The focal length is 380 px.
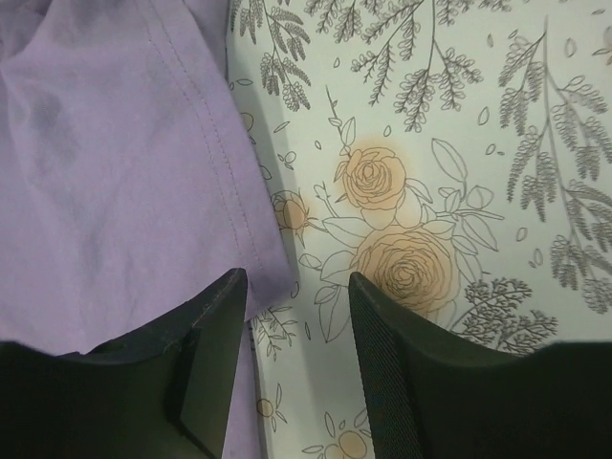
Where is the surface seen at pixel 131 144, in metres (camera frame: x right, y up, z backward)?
(-0.074, 0.039, -0.166)

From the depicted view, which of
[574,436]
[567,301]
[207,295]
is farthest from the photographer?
[567,301]

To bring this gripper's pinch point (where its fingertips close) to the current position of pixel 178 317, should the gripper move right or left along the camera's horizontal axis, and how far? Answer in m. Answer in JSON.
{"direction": "left", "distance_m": 0.028}

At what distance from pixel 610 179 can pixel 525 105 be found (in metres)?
0.040

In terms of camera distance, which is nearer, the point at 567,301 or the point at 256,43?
the point at 567,301

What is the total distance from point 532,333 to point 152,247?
0.527 ft

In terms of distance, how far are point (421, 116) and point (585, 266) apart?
0.083 metres

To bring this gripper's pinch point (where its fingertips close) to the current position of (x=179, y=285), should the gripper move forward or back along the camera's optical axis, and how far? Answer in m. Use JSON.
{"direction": "forward", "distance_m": 0.019}

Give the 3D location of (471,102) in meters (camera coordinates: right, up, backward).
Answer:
(0.068, 0.051, -0.146)

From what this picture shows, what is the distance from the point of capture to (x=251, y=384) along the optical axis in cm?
17.3

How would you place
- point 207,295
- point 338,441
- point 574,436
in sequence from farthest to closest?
point 338,441 > point 207,295 > point 574,436

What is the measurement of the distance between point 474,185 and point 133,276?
15.2 centimetres

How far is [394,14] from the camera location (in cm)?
15.4

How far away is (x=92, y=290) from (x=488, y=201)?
7.01 inches

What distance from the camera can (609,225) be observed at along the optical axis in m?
0.133

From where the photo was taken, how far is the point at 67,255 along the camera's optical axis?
0.593 feet

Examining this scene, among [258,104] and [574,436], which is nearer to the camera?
[574,436]

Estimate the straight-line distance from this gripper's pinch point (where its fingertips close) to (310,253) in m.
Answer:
0.019

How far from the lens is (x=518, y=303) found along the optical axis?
0.142 meters

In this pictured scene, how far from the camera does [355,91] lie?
0.521 feet

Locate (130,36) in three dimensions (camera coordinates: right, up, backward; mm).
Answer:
(-70, 82, -156)

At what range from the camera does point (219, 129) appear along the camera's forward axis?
156 millimetres

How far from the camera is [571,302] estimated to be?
137mm

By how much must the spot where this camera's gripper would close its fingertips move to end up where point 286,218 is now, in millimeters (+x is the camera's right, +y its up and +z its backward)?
(-4, 24, -19)

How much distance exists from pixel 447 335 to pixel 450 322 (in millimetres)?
72

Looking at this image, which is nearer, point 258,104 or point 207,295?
point 207,295

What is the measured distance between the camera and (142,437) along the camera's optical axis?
60 mm
